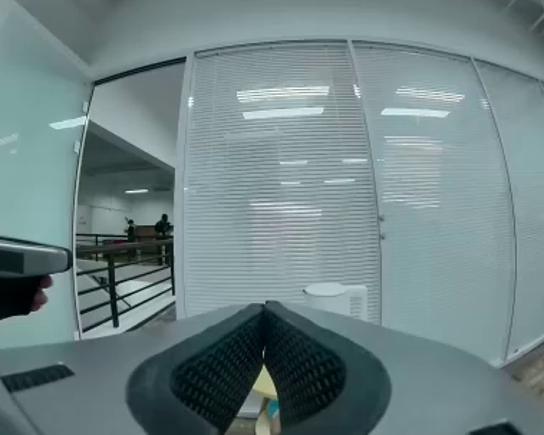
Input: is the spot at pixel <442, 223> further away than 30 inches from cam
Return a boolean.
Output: True
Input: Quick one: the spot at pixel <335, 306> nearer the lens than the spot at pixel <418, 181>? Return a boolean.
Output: True
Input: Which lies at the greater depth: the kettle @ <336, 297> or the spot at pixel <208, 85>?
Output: The spot at pixel <208, 85>.
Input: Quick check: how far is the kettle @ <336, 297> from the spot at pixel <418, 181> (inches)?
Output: 37.3 inches.
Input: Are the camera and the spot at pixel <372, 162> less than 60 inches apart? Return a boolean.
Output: True
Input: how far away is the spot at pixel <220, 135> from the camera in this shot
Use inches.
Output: 49.0 inches.
